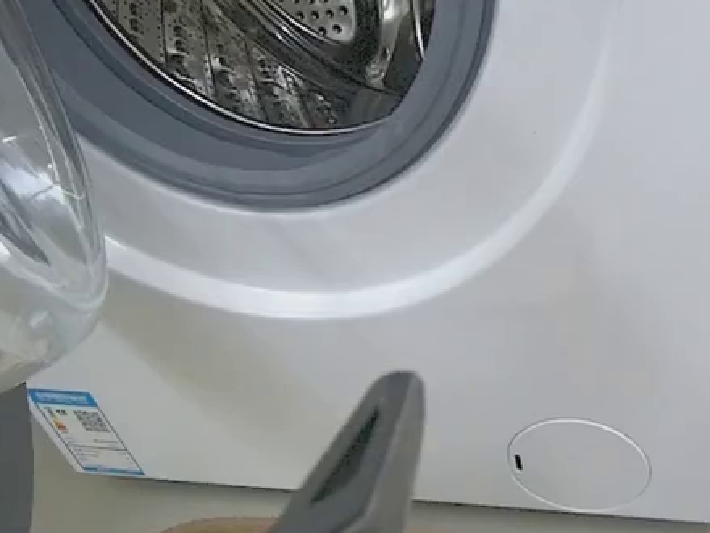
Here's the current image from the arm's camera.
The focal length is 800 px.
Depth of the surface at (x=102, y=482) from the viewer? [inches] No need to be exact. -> The depth is 34 inches.
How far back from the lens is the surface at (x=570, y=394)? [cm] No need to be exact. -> Looks like 55 centimetres.
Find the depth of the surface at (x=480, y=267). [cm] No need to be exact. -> Approximately 51 centimetres.
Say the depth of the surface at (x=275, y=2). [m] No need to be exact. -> The camera is 0.90 metres from the surface at (x=275, y=2).
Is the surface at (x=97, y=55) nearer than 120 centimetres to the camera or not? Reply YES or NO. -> YES
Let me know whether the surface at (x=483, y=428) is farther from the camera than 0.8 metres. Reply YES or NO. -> NO
